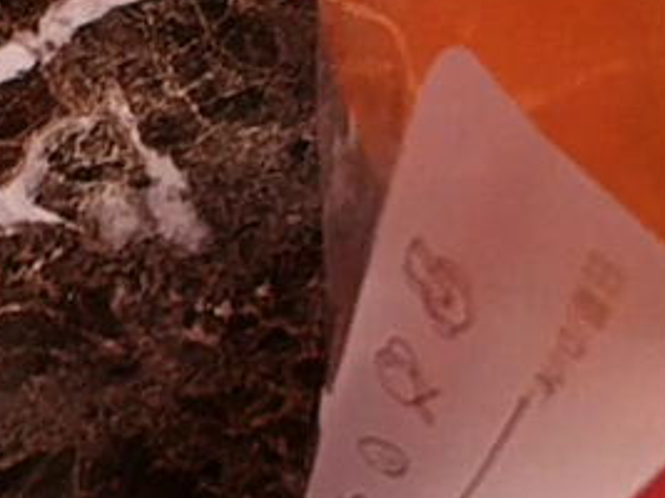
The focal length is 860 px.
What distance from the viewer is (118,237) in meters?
0.122

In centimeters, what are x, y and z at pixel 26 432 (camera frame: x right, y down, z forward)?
(-4.3, 2.5, 11.2)

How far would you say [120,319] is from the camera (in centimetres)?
12.1

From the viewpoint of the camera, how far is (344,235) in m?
0.143

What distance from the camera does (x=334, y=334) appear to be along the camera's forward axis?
0.141 meters

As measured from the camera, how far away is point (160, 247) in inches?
4.95

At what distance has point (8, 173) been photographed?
4.49 inches

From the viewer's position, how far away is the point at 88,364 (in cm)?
11.8

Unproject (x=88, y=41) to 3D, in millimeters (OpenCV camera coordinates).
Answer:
(-36, -32, 122)

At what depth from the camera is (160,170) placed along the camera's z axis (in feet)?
0.417

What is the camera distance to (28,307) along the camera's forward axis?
114 mm

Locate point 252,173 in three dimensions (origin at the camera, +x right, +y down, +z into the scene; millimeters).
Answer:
(-13, -12, 136)
